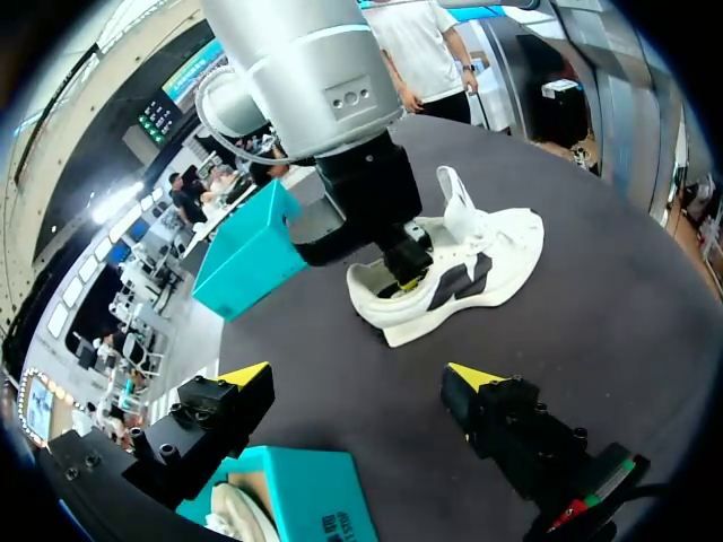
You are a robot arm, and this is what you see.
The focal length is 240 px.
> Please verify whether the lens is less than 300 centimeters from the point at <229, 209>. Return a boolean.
True
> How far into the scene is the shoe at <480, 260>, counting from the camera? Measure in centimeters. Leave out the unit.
25.5
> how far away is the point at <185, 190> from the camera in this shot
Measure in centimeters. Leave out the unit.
298.9
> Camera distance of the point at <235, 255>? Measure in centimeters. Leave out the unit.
47.7
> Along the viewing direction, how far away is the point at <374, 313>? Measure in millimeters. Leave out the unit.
281
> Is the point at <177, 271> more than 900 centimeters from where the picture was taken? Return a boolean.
False
